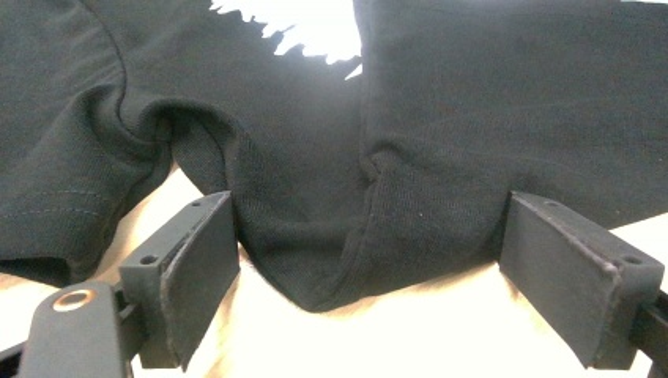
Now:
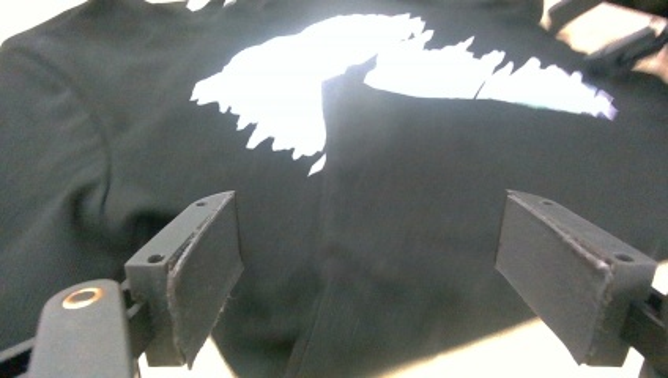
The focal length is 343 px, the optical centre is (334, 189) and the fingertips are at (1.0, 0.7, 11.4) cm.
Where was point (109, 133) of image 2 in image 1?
[123, 44]
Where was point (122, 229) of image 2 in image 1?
[140, 132]
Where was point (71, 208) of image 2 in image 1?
[84, 111]
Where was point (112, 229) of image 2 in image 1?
[130, 132]
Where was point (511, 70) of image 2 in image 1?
out of view
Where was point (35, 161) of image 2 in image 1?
[48, 76]
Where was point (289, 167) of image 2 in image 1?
[323, 72]
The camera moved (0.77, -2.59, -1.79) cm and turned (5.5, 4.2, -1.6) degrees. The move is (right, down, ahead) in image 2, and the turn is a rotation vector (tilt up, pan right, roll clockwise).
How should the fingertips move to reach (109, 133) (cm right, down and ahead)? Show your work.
Match in image 1: (123, 44)
Lens distortion: small
Corrected for the turn = (123, 44) rotated by (-5.5, -4.2, 1.6) degrees = (99, 69)
Disparity in y = 69 − 133 = -64 px
Pixels from centre = 69 − 189 = -120 px
Depth = (focal length × move down − pixels from centre × move ahead) / disparity = (343 × (-2.59) − (-120) × (-1.79)) / (-64) = (-888.37 − 214.8) / (-64) = -1103.17 / (-64) = 17.2 cm
Right of the camera = (x − centre x) × depth / focal length = (109 − 334) × 17.2 / 343 = -11.3 cm
Down from the camera = (y − centre y) × depth / focal length = (133 − 189) × 17.2 / 343 = -2.8 cm
Offset = (right, down, depth) − fingertips = (-11.3, -2.8, 17.2) − (1.0, 0.7, 11.4) = (-12.3, -3.5, 5.8) cm
Between the fingers? no
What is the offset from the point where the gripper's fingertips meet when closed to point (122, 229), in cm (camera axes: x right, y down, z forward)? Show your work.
Match in image 1: (140, 132)
Lens distortion: small
Corrected for the turn = (140, 132) rotated by (-5.5, -4.2, 1.6) degrees = (109, 158)
Disparity in y = 158 − 229 = -71 px
Pixels from centre = 158 − 189 = -31 px
Depth = (focal length × move down − pixels from centre × move ahead) / disparity = (343 × (-2.59) − (-31) × (-1.79)) / (-71) = (-888.37 − 55.49) / (-71) = -943.86 / (-71) = 13.3 cm
Right of the camera = (x − centre x) × depth / focal length = (122 − 334) × 13.3 / 343 = -8.2 cm
Down from the camera = (y − centre y) × depth / focal length = (229 − 189) × 13.3 / 343 = 1.6 cm
Offset = (right, down, depth) − fingertips = (-8.2, 1.6, 13.3) − (1.0, 0.7, 11.4) = (-9.2, 0.9, 1.9) cm
Between the fingers? no
